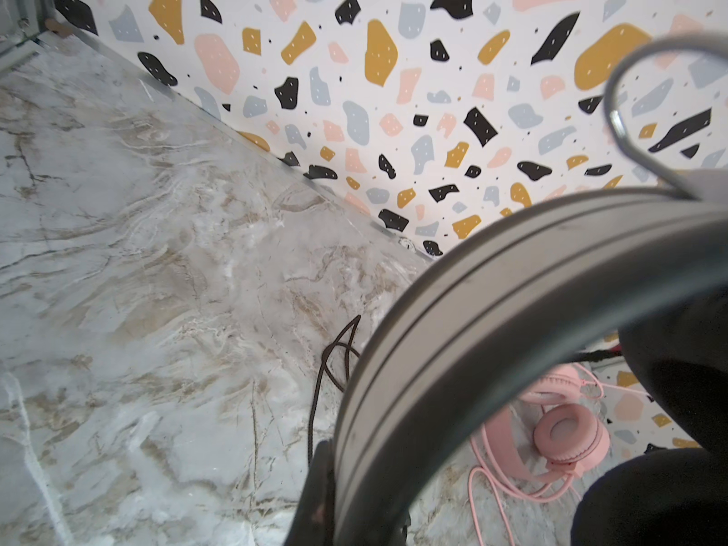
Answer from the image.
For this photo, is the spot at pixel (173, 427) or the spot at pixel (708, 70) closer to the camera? That's the spot at pixel (173, 427).
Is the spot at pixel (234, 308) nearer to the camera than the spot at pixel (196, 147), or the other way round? Pretty sure it's the spot at pixel (234, 308).
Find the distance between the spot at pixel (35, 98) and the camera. Maybe 30.4cm.
